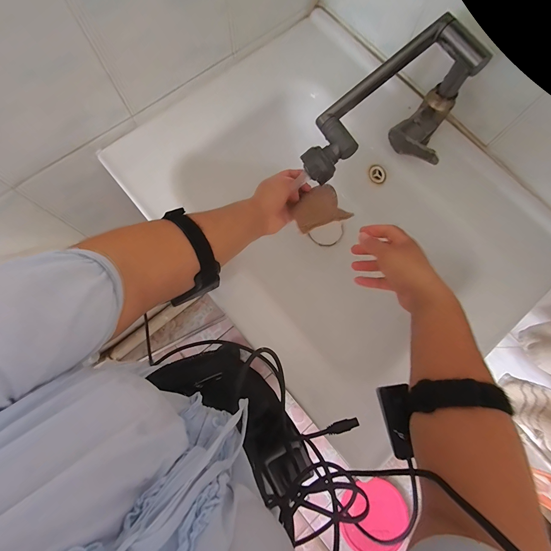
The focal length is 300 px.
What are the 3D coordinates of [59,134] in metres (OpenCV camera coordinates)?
(-0.298, -0.194, 0.409)

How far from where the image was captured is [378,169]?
0.510 m

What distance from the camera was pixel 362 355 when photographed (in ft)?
1.447

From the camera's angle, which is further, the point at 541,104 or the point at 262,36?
the point at 262,36

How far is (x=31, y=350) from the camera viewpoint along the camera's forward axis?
0.176 meters

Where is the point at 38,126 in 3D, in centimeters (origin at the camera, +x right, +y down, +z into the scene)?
(-30.7, -19.3, 38.6)

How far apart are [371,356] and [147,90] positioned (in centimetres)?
51.8

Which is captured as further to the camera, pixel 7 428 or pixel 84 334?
pixel 84 334

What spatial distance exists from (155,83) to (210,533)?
0.538 m

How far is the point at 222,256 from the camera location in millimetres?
352

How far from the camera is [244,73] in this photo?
50.5cm

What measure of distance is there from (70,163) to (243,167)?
0.865 ft

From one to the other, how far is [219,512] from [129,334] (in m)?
1.081

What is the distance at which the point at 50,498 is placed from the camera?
13.8cm

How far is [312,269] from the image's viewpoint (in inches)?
19.19

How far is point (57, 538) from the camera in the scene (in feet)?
0.438

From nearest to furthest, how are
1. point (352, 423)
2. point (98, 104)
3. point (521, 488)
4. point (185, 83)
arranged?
1. point (521, 488)
2. point (352, 423)
3. point (98, 104)
4. point (185, 83)

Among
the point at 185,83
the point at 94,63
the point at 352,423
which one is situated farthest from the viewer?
the point at 185,83

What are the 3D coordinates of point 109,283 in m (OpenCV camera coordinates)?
(-0.134, 0.007, 0.240)

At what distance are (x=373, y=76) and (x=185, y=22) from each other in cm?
26.9

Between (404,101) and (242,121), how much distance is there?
10.78 inches

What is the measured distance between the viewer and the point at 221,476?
0.219m
